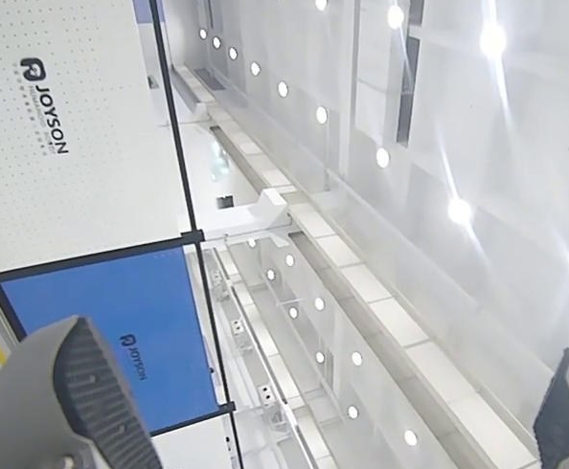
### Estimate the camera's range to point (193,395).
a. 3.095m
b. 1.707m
a. 3.095m

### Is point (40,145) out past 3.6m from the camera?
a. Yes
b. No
b. No

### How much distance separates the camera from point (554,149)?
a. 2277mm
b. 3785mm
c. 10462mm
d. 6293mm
d. 6293mm

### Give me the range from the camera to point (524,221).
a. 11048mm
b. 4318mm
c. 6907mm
c. 6907mm

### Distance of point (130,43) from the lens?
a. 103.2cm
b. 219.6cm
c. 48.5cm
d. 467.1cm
b. 219.6cm

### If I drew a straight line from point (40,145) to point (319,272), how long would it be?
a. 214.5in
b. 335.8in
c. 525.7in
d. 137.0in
b. 335.8in

